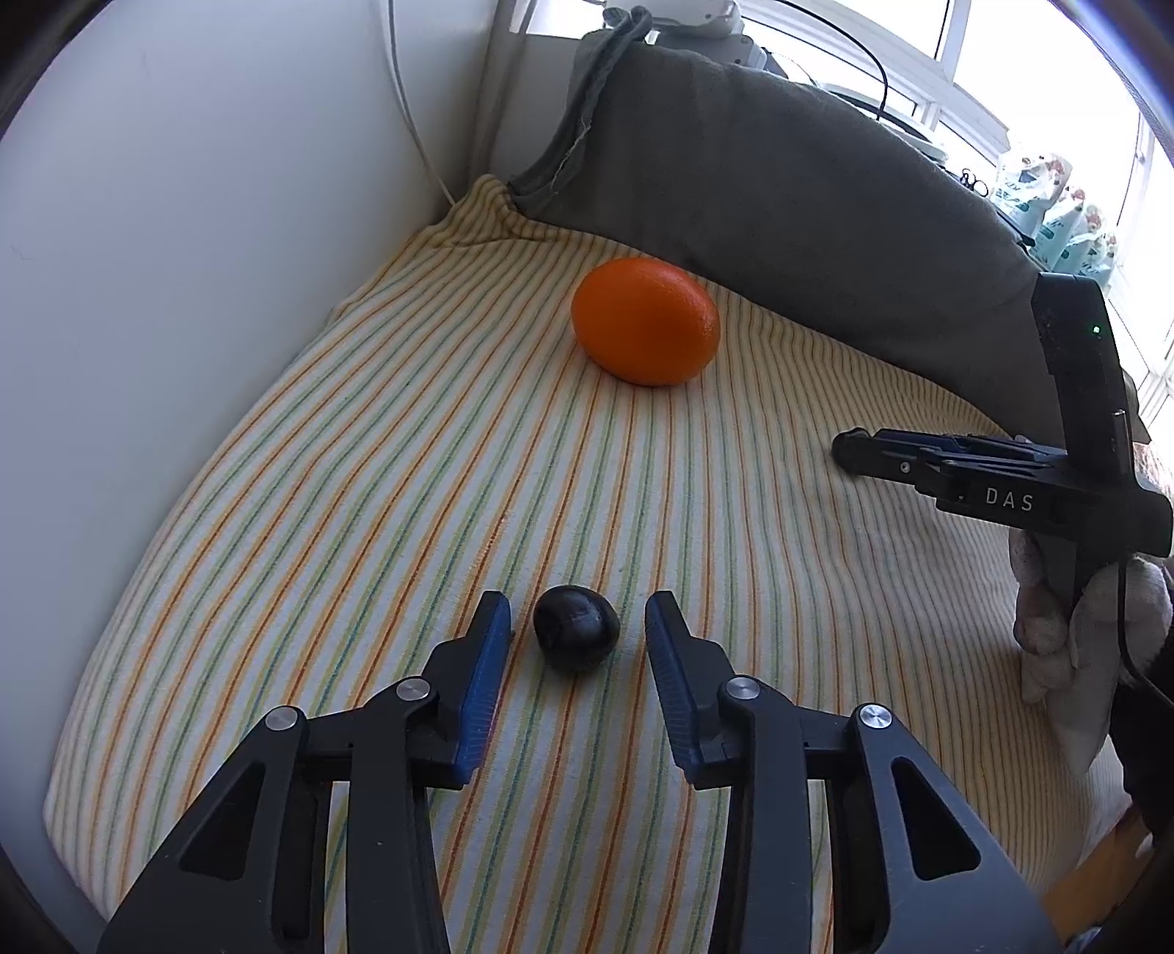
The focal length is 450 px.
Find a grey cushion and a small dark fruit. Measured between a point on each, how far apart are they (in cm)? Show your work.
Grey cushion: pixel (771, 184), depth ≈ 25.0 cm
Small dark fruit: pixel (576, 630), depth ≈ 11.1 cm
Difference in the image plane ≈ 29.1 cm
Depth difference = 25.0 - 11.1 = 13.9 cm
Total distance = sqrt(difference in the image plane^2 + depth difference^2) = sqrt(29.1^2 + 13.9^2) = 32.2 cm
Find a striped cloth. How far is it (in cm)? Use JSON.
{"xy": [367, 476], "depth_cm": 14.3}
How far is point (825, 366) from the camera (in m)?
0.291
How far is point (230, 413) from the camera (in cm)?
14.8
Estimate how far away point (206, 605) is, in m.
0.097
